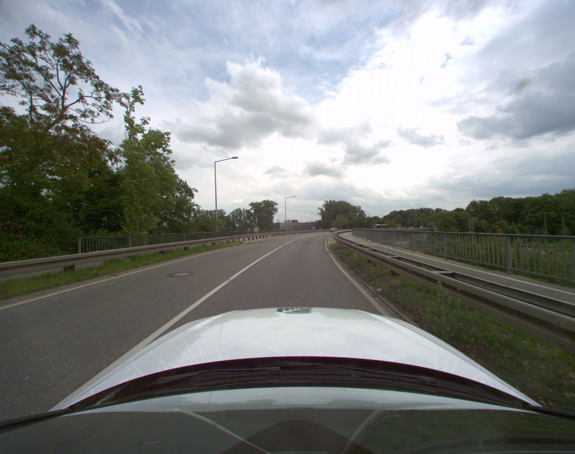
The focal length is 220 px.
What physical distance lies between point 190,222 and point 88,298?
21.5m

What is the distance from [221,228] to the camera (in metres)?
23.7

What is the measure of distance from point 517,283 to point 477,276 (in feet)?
2.69

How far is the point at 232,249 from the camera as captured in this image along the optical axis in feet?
48.1

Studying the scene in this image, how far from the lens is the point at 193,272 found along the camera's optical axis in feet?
24.3

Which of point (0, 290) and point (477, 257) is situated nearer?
point (0, 290)

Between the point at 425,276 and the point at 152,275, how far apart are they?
25.2 feet

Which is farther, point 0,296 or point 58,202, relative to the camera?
point 58,202

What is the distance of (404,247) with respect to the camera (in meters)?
11.1

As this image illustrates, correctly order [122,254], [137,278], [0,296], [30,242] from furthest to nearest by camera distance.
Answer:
[30,242] > [122,254] > [137,278] > [0,296]

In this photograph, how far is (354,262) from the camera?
297 inches

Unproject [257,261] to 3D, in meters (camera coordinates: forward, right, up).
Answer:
(9.75, -1.52, -1.59)

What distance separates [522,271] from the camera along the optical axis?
5018 millimetres

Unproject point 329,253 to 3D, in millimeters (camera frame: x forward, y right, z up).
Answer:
(12359, 2169, -1589)

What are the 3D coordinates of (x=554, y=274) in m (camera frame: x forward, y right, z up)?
(4.45, 5.45, -1.00)

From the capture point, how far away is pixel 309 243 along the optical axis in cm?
1994

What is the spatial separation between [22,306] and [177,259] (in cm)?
589

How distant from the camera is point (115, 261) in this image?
7.93m

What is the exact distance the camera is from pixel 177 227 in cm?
2211

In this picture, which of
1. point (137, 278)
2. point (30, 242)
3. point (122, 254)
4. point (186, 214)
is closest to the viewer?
point (137, 278)

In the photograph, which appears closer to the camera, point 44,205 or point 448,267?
point 448,267

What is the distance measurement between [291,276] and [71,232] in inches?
416

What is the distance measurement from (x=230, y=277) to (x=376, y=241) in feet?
46.7
